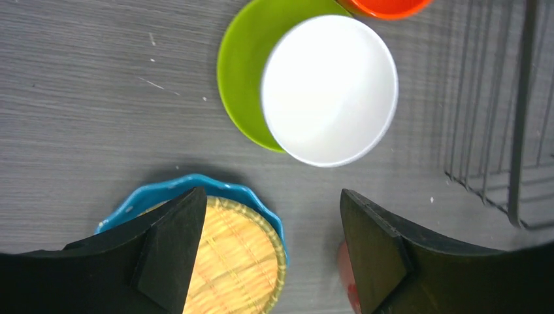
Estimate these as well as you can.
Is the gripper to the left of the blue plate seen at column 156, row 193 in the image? no
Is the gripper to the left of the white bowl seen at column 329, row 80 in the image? yes
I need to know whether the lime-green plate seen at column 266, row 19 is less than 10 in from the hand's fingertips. yes
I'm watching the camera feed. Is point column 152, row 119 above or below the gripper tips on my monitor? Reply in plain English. Point column 152, row 119 appears above the gripper tips in the image.
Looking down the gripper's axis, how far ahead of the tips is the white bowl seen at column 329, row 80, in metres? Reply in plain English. Ignoring sideways offset, the white bowl seen at column 329, row 80 is ahead of the fingertips along the approach axis by 0.108 m.
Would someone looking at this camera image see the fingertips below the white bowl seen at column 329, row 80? Yes.
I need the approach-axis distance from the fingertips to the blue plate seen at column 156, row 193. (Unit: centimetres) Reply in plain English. Ignoring sideways offset, the blue plate seen at column 156, row 193 is ahead of the fingertips along the approach axis by 5.9 cm.
